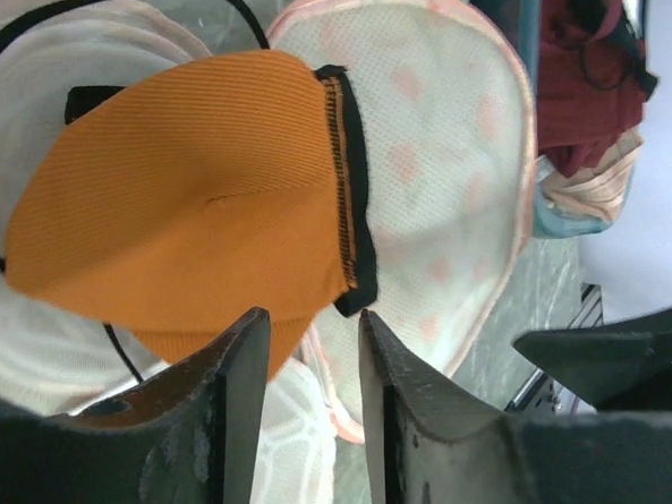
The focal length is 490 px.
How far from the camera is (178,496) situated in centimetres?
6.0

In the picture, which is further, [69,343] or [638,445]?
[69,343]

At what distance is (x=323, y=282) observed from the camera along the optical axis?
23.5 cm

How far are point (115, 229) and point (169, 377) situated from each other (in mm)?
114

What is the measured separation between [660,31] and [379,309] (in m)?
0.46

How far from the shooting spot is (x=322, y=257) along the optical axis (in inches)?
9.02

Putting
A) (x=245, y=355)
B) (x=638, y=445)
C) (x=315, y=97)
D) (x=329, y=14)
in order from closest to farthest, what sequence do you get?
(x=638, y=445) < (x=245, y=355) < (x=315, y=97) < (x=329, y=14)

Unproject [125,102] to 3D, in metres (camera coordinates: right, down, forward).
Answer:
(-0.072, -0.051, 0.167)

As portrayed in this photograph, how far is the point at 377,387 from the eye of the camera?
0.09 metres

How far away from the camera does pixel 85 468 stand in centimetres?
4.4

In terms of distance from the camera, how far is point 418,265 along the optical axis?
315 mm

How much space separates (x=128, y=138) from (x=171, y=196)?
2.9cm

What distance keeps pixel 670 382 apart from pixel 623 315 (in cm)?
48.7

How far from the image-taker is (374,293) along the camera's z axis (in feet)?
0.88

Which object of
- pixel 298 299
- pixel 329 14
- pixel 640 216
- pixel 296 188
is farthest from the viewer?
pixel 640 216

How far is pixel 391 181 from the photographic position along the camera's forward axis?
0.945 feet

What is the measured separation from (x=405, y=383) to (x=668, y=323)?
234 millimetres

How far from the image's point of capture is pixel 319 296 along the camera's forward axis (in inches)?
9.32

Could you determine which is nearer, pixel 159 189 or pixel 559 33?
pixel 159 189

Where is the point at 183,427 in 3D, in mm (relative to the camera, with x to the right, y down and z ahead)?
(-20, 23, 64)

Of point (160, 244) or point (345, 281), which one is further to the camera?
point (345, 281)

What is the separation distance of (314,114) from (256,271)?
75 mm

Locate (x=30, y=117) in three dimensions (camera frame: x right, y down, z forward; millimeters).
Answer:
(-123, -54, 195)
